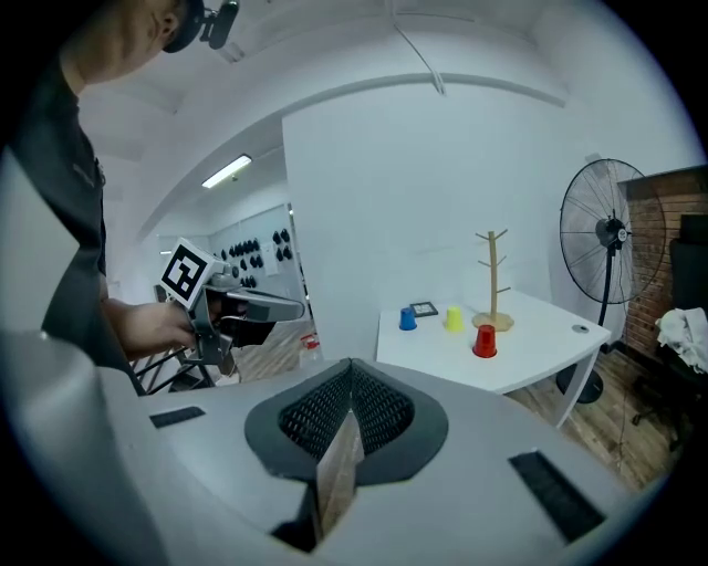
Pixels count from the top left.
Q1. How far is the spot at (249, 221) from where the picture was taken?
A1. Its depth is about 314.0 centimeters.

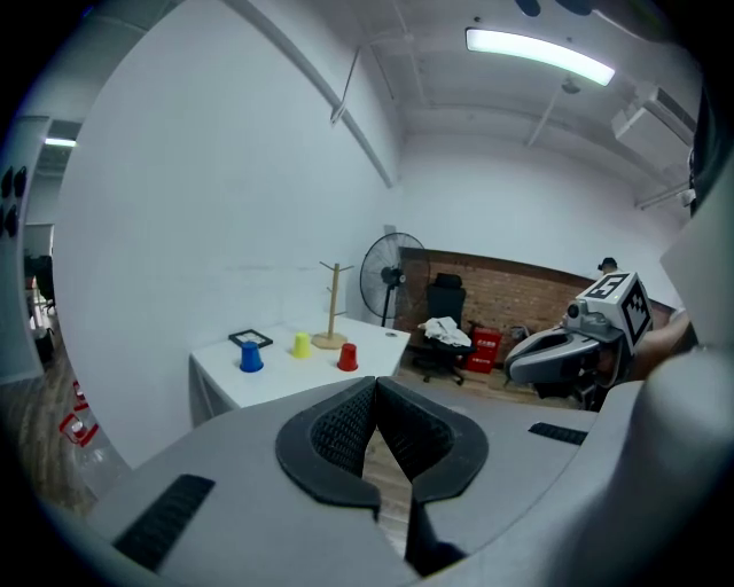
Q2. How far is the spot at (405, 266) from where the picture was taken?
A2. Its depth is about 162.5 centimeters.

